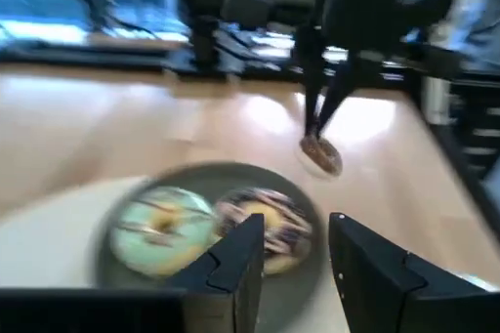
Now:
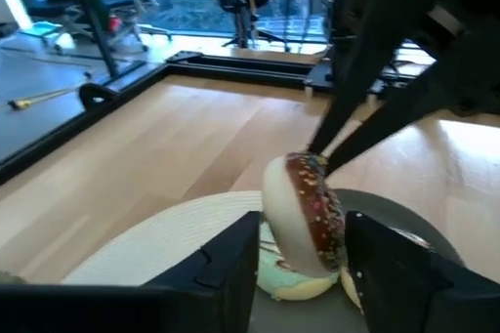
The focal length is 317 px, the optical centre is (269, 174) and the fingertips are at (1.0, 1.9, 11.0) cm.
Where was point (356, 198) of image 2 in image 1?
[225, 168]
